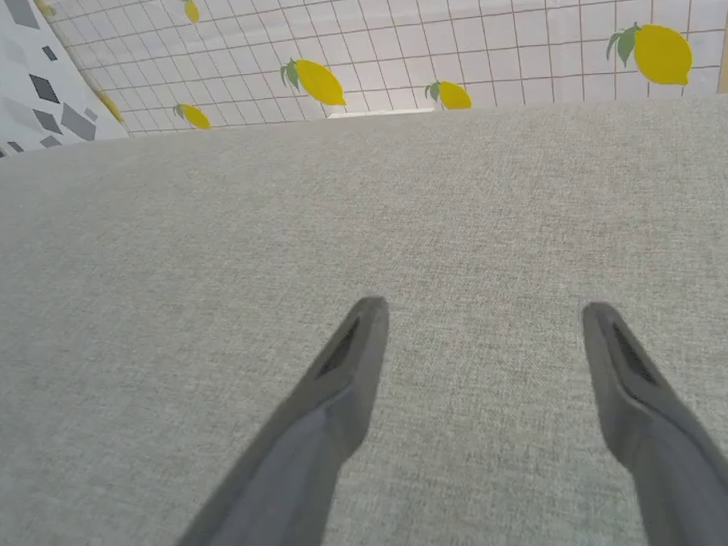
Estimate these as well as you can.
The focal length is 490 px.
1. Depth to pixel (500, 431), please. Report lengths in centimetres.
Around 13.4 centimetres.
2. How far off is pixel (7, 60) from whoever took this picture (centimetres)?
I'd say 126.4 centimetres.
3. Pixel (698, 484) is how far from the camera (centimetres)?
Depth: 5.8 centimetres.
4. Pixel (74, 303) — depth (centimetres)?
25.8 centimetres.
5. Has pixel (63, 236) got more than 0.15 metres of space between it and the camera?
yes
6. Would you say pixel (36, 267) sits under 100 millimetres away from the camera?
no
